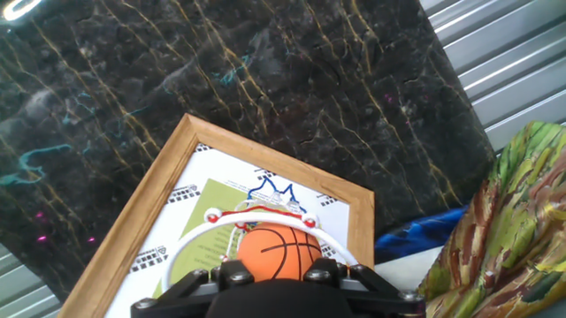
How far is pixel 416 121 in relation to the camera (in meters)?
0.497

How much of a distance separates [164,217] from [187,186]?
4.7 centimetres

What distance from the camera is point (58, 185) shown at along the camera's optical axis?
0.512m

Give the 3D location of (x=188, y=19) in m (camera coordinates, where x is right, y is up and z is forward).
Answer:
(-0.112, 0.157, 0.465)

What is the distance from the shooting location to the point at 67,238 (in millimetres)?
531

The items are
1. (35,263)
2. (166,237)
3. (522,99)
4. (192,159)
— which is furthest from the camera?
(35,263)

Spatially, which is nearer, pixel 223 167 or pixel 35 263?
pixel 223 167

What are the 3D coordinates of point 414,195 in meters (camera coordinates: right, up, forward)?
(0.168, -0.053, 0.522)

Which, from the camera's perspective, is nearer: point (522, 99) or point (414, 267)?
point (522, 99)

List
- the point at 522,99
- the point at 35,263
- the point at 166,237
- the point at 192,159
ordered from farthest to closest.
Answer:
the point at 35,263 → the point at 522,99 → the point at 192,159 → the point at 166,237

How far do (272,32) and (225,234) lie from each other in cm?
24.1

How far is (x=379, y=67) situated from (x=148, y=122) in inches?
11.43

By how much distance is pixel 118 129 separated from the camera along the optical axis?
0.496 m

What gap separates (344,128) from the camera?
498mm

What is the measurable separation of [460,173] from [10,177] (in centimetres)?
57.4

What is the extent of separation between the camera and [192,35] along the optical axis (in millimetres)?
469

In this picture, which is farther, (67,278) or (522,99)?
(67,278)

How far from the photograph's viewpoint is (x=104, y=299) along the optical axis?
325 millimetres

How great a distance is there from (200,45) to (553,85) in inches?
16.98

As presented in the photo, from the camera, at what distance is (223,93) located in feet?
1.595

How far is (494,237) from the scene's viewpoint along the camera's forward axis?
471 millimetres

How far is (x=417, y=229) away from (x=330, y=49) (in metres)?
0.261

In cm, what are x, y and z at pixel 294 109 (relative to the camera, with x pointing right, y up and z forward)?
(1.0, 5.7, 49.2)
